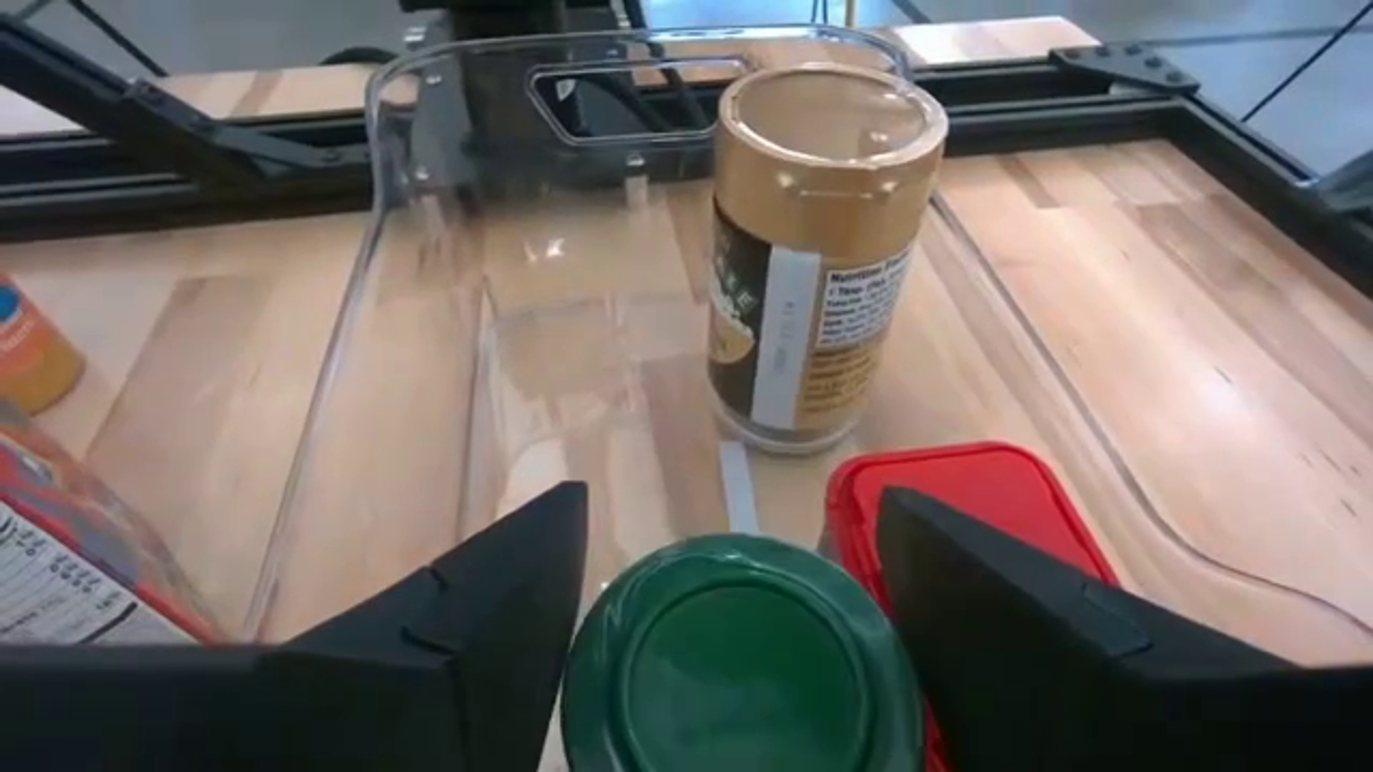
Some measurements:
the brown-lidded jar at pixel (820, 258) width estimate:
2.1in
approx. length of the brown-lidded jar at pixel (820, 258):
4.8in
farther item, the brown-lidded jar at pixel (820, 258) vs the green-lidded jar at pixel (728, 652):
The brown-lidded jar
